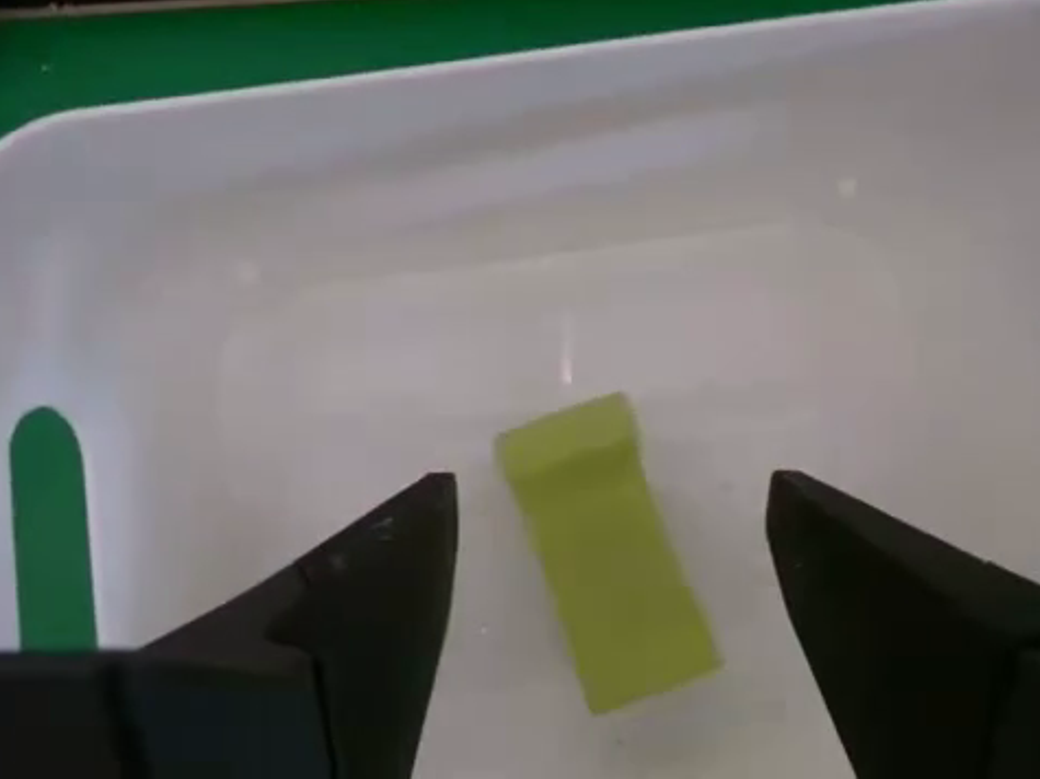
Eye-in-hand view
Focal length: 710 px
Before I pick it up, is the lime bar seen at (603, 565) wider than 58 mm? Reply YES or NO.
NO
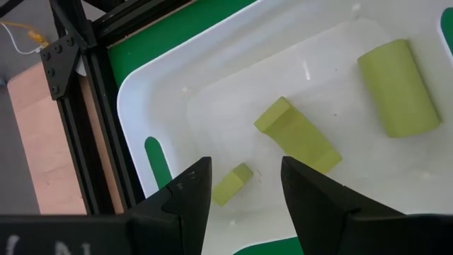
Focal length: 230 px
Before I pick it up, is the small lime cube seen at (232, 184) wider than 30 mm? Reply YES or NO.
NO
